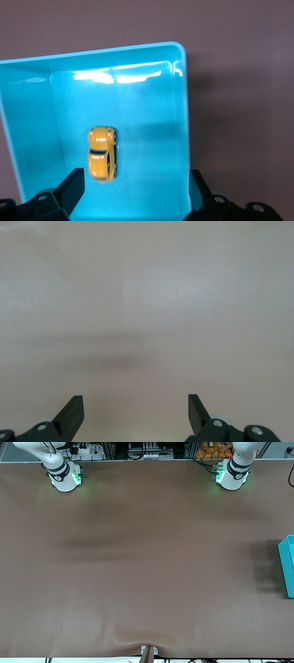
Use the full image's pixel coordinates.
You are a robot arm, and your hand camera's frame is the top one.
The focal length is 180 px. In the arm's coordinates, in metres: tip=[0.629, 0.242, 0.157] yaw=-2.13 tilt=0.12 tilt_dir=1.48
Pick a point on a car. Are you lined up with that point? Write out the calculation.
Car: at (102, 154)
Spot straight below the gripper: (152, 134)
Error right in the picture ≈ -0.082 m
Error up in the picture ≈ -0.027 m
Picture right, in the arm's axes = (cos(yaw), sin(yaw)) = (cos(-2.13), sin(-2.13)) = (-0.531, -0.848)
Picture up, in the arm's axes = (-sin(yaw), cos(yaw)) = (0.848, -0.531)
Move = error right × picture right + error up × picture up = -0.082 × (-0.531, -0.848) + (-0.027) × (0.848, -0.531) = (0.021, 0.084) m
New position = tip + move = (0.629, 0.242) + (0.021, 0.084) = (0.650, 0.326) m
Length of the move = √(0.021² + 0.084²) = 0.087 m
Lined up (within 0.02 m)? 0.087 ≥ 0.02, so no
